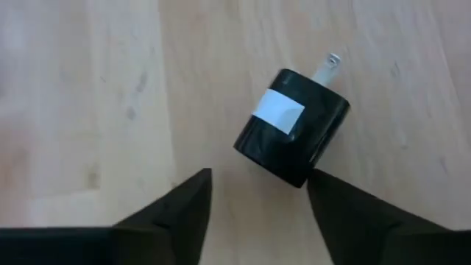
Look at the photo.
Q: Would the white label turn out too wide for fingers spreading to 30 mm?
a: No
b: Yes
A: a: No
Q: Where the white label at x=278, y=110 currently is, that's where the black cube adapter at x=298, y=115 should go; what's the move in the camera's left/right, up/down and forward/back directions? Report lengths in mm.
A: Left 7 mm, up 2 mm, forward 2 mm
